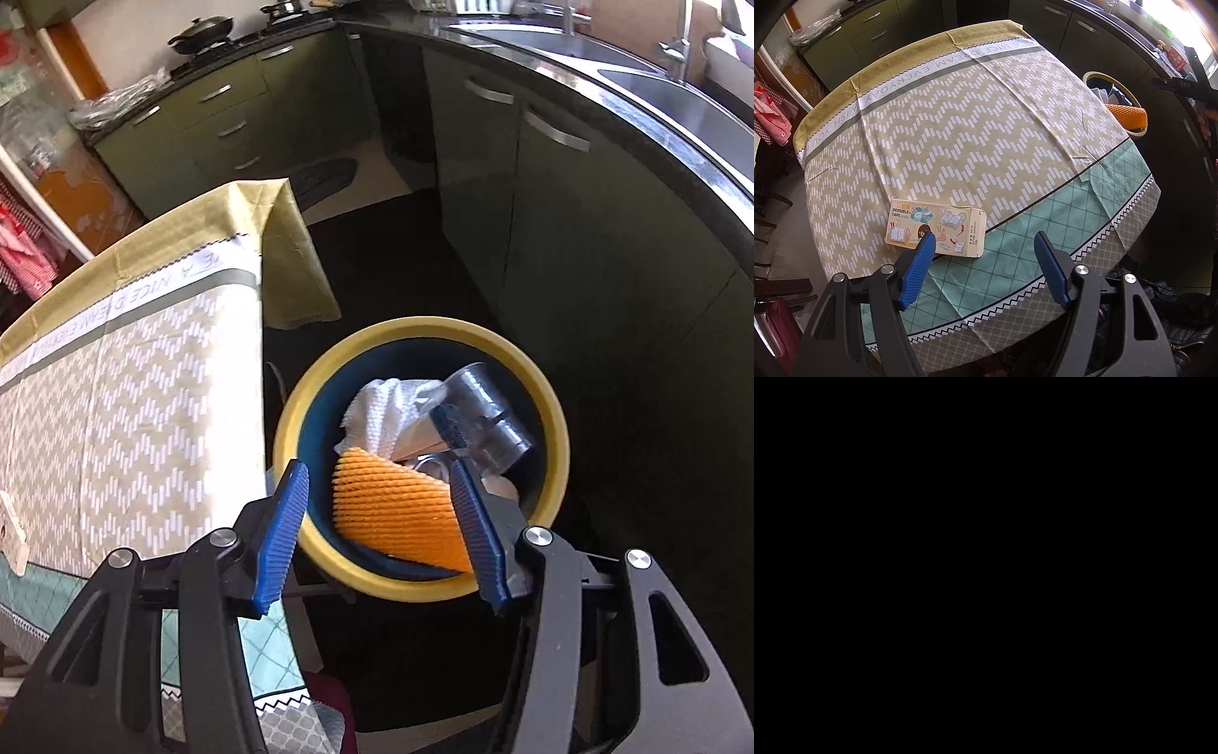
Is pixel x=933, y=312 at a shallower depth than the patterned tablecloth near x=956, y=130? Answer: Yes
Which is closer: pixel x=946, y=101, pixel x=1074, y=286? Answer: Pixel x=1074, y=286
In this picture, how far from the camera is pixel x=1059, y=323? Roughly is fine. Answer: 171 mm
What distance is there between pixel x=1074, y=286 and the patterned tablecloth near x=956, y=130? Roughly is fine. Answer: 230 mm
